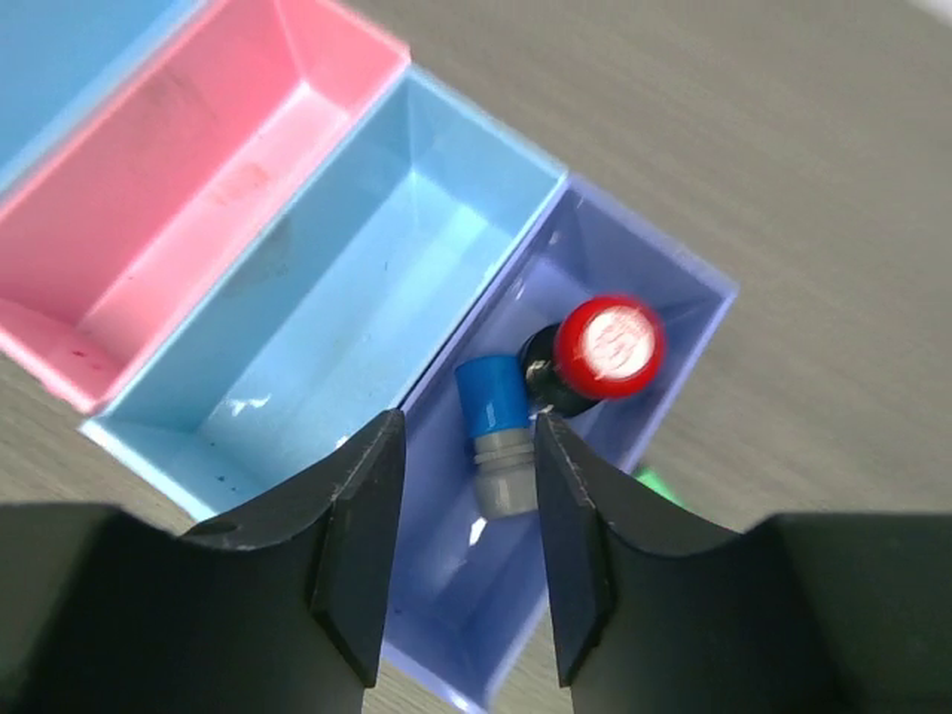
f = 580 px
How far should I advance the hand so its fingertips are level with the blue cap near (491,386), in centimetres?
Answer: 5.9 cm more.
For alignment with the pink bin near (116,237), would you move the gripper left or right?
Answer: Left, as far as I can tell.
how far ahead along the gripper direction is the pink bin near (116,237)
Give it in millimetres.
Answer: 111 mm more.
